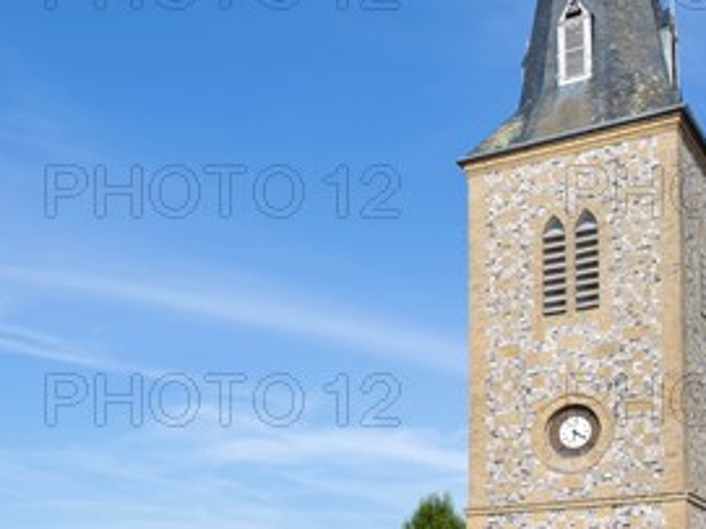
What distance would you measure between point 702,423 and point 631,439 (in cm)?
186

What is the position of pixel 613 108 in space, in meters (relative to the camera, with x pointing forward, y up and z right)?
(30.99, 3.45, 5.74)

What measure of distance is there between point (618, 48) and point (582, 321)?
6.52 m

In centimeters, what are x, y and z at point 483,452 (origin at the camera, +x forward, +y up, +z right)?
(3056, -409, 284)

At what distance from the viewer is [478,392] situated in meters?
30.9

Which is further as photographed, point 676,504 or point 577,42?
point 577,42

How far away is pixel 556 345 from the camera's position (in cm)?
3010

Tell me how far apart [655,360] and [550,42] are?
8442 millimetres

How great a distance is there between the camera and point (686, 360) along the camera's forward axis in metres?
28.8

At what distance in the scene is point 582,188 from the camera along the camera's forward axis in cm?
3068

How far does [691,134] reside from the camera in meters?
30.8

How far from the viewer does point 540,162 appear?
1232 inches

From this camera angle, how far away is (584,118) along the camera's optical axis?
31246mm

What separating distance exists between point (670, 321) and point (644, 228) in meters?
2.15

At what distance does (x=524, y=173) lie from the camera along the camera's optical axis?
31480 mm

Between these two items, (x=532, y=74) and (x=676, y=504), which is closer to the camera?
(x=676, y=504)

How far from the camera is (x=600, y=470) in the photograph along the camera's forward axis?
28.9 metres

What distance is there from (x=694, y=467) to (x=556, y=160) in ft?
24.1

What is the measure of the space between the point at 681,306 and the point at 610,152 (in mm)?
3853

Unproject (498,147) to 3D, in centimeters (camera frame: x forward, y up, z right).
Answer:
(3202, 268, 333)
